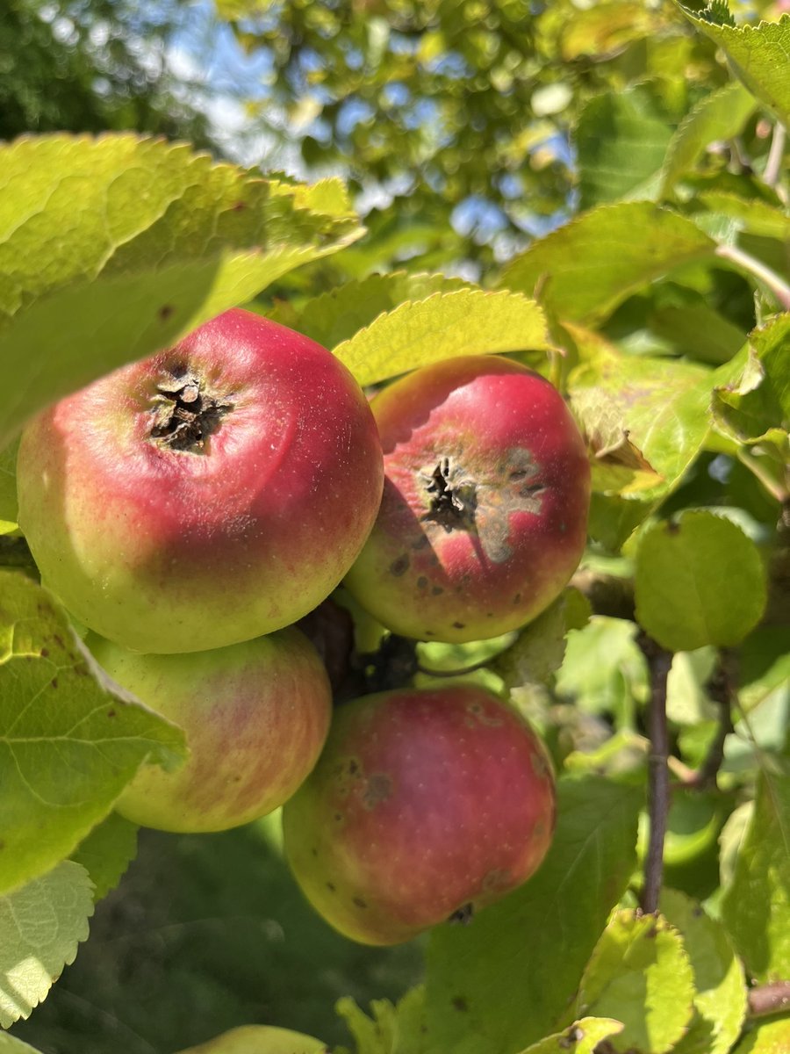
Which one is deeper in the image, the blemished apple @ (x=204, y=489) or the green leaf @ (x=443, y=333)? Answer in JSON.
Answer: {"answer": "green leaf"}
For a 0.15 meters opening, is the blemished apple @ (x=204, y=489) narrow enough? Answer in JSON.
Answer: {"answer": true}
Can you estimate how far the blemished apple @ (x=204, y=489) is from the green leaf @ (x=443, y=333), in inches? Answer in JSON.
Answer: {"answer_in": 2.9}
